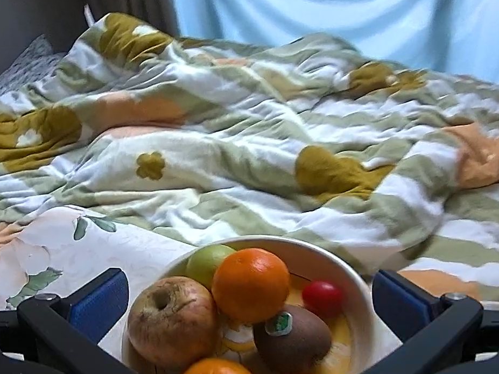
**What's the minimum gripper opening that fits around the orange located at (252,280)? Report lengths in cm.**
5.3 cm.

**Farther one, the green apple or the orange located at (252,280)?**
The green apple.

**Next, the distance between the orange located at (252,280) and the small red fruit located at (321,297). Report lengths in cm.**
7.4 cm.

